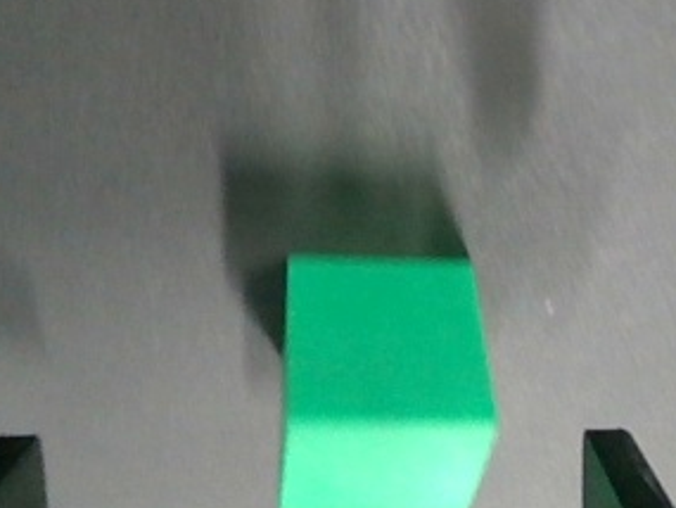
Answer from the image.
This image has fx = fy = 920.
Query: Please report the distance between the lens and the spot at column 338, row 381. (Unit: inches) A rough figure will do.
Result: 6 inches.
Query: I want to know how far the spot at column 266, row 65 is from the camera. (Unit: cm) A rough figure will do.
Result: 14 centimetres.
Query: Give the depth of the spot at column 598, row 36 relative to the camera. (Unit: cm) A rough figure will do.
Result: 13 centimetres.
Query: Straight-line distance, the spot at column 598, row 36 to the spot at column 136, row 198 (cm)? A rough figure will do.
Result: 8 centimetres.
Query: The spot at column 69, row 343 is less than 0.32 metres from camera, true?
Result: Yes.
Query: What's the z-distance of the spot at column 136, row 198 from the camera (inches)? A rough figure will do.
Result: 6 inches.
